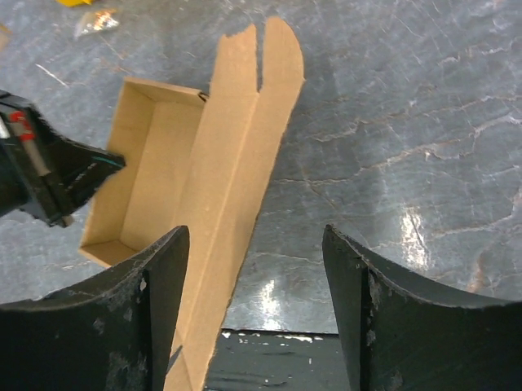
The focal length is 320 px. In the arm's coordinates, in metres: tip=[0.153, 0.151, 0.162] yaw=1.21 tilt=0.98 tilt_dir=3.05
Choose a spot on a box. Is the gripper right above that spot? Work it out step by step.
Box: at (200, 156)
Spot straight below the gripper: (316, 223)
Gap right in the image ≈ -0.082 m
Gap up in the image ≈ 0.057 m
Image right, in the arm's axes = (cos(yaw), sin(yaw)) = (cos(1.21), sin(1.21)) = (0.353, 0.936)
Image up, in the arm's axes = (-sin(yaw), cos(yaw)) = (-0.936, 0.353)
Move = gap right × image right + gap up × image up = -0.082 × (0.353, 0.936) + 0.057 × (-0.936, 0.353) = (-0.082, -0.057) m
New position = tip + move = (0.153, 0.151) + (-0.082, -0.057) = (0.071, 0.094) m
Distance to move = √((-0.082)² + (-0.057)²) = 0.100 m
Lined up (within 0.02 m)? 0.100 ≥ 0.02, so no
